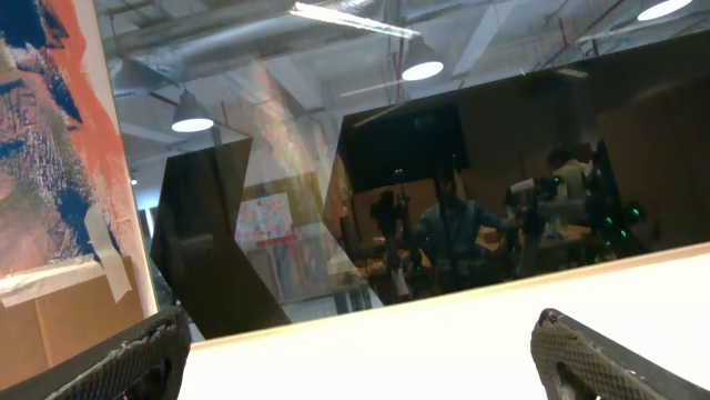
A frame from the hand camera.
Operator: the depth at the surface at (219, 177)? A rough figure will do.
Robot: around 80 centimetres
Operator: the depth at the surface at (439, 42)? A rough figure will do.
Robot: around 74 centimetres
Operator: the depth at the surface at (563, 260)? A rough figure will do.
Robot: around 73 centimetres
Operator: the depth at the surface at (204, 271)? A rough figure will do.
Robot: around 82 centimetres
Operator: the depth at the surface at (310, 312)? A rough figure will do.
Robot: around 80 centimetres
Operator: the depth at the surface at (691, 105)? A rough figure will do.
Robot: around 69 centimetres
